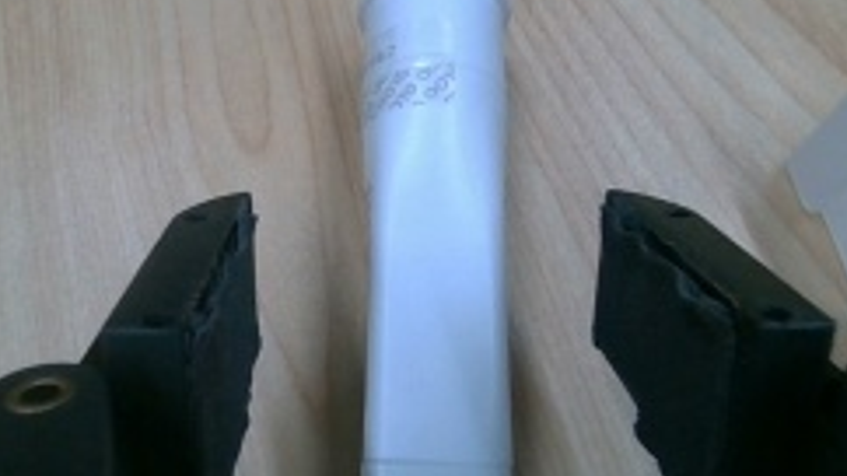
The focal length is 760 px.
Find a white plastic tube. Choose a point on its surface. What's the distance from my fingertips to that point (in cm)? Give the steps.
Where the fingertips would meet: pixel (422, 240), depth ≈ 11.2 cm
White plastic tube: pixel (428, 285), depth ≈ 10.6 cm
Forward = object depth - fingertip depth = 10.6 - 11.2 = -0.6 cm
Right of the fingertips ≈ 0.0 cm
Down from the fingertips ≈ 0.6 cm
Straight-line distance = sqrt(forward^2 + right^2 + down^2) = sqrt((-0.6)^2 + 0.0^2 + 0.6^2) = 0.8 cm
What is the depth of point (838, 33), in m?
0.148
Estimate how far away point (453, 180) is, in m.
0.111
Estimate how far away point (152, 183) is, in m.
0.137
